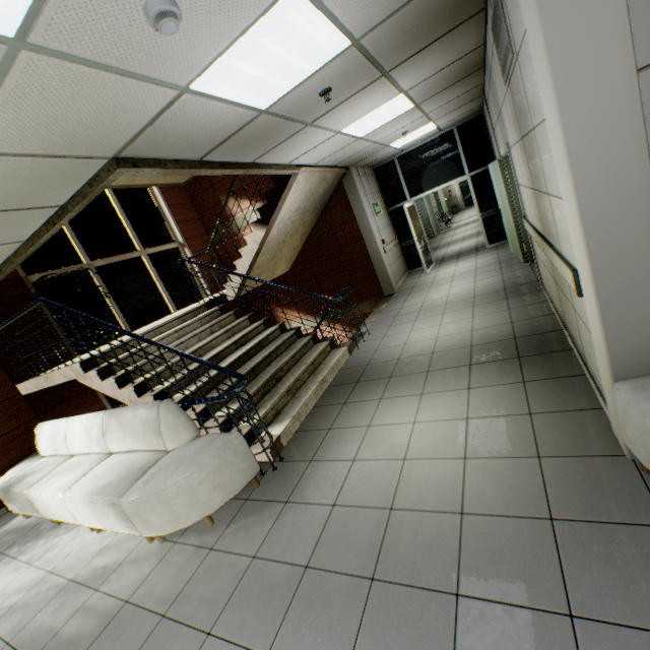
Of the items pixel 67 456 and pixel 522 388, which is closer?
pixel 522 388

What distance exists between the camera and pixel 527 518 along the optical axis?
1.96m

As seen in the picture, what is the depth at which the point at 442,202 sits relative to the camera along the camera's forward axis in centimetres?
2058

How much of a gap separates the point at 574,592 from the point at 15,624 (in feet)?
14.2

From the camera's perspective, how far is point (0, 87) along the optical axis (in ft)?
5.44

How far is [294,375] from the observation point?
480 centimetres

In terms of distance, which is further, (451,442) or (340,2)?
(451,442)

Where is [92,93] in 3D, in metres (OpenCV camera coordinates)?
(-1.40, -1.39, 1.96)

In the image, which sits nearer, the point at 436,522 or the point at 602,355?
the point at 602,355

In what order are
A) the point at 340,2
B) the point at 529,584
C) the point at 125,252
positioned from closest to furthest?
1. the point at 529,584
2. the point at 340,2
3. the point at 125,252

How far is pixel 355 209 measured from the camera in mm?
8078

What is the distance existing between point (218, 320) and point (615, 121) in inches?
221

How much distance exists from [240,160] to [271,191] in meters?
1.74

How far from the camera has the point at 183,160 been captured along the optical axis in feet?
11.4

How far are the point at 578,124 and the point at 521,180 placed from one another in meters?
2.86

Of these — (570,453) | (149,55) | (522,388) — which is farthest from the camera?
(522,388)

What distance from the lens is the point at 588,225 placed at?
5.51 feet

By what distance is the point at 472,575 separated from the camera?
1.80 metres

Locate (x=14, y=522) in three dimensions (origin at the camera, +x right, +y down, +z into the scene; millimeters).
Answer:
(-4561, 2904, 4777)

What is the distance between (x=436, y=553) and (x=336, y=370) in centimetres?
328

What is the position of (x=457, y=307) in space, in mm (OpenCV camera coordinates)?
(2339, -314, 5734)

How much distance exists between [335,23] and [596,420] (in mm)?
3441

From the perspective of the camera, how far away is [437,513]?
2225mm
